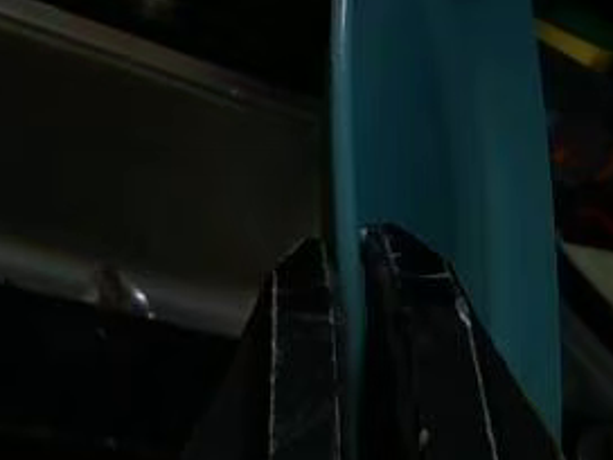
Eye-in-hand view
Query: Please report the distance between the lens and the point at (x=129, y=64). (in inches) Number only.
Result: 25.4
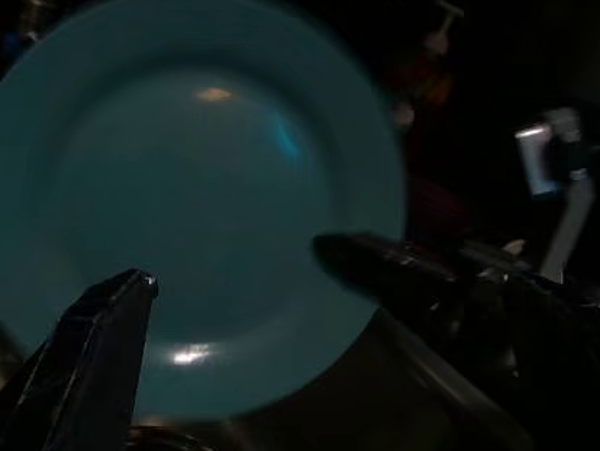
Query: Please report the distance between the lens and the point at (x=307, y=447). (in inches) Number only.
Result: 20.0
